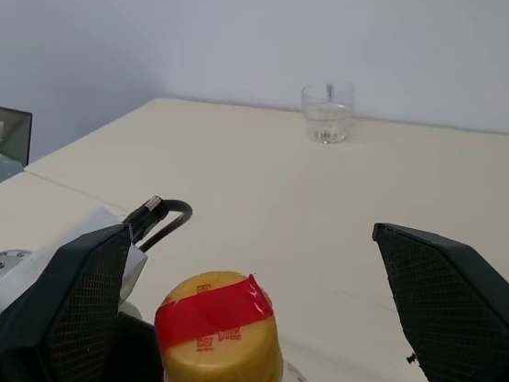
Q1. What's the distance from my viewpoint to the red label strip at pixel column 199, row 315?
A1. 9 centimeters.

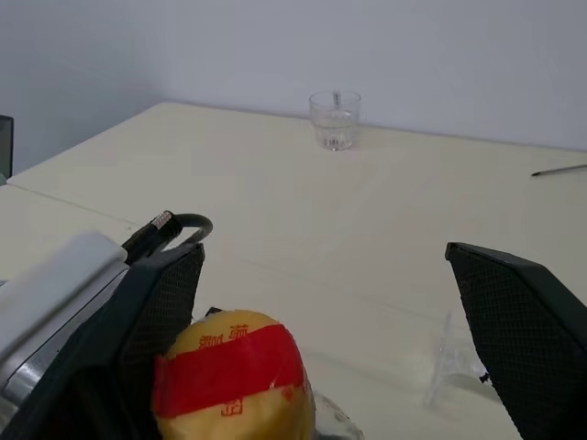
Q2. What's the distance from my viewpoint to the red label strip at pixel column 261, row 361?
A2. 7 centimeters.

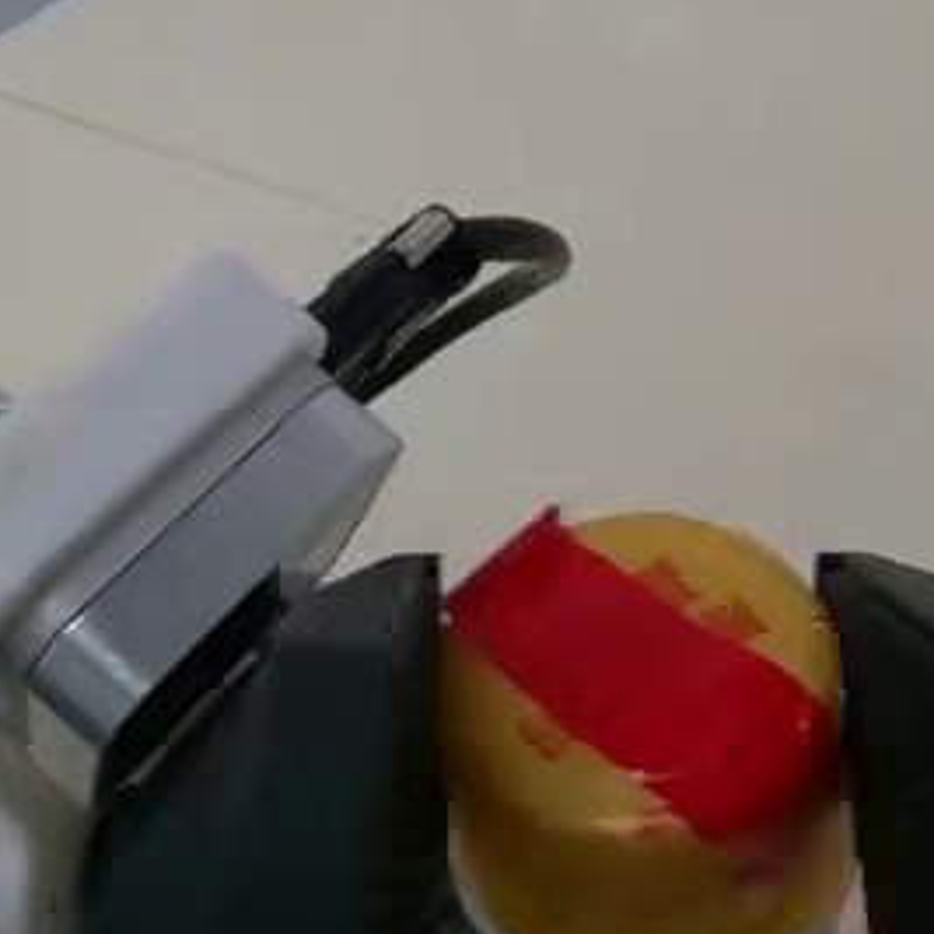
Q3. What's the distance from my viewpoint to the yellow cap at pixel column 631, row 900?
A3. 9 centimeters.

